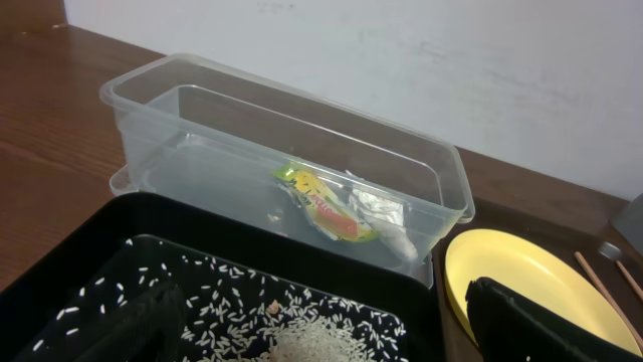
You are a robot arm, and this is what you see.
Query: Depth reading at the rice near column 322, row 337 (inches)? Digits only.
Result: 9.8
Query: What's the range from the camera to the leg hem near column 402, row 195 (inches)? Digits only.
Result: not in view
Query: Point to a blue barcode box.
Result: not found
